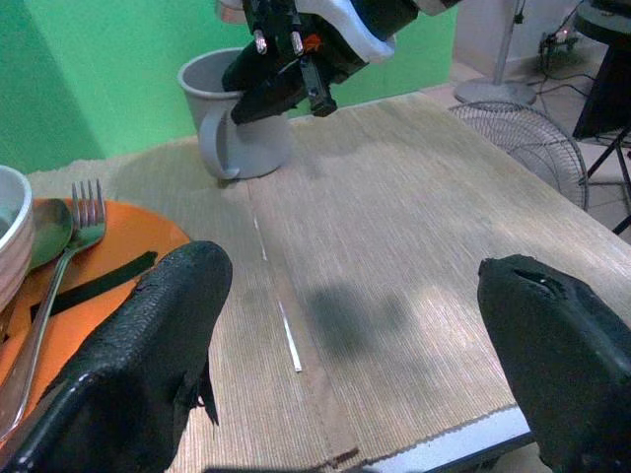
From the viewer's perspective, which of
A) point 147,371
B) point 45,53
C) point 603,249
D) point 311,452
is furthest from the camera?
point 45,53

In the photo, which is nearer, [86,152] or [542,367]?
[542,367]

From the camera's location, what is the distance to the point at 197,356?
0.263 ft

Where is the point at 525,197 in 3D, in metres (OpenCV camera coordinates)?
(0.159, -0.030, 0.307)

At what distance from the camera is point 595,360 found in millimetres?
63

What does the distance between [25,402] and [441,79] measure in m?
0.479

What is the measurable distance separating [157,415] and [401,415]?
15.8 centimetres

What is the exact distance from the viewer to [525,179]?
12.73 inches

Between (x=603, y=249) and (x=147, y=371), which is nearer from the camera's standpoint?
(x=147, y=371)

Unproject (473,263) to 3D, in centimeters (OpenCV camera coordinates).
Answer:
(10.2, 1.7, 26.4)

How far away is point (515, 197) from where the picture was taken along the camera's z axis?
308mm

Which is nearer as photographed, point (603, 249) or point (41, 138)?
point (603, 249)

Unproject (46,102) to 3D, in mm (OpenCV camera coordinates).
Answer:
(-239, -118, 351)

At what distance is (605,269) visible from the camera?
0.252 m

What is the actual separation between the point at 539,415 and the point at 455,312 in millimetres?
166

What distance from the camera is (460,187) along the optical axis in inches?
12.72

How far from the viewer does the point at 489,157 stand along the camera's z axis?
35.1 centimetres

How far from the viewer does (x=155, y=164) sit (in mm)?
384

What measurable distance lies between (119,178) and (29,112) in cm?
9.2

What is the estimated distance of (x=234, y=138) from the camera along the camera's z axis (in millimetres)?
318

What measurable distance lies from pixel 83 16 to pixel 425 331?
352 mm

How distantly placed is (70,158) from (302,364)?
32.3cm

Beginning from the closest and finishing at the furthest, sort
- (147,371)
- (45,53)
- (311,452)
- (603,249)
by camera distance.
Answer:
(147,371) < (311,452) < (603,249) < (45,53)
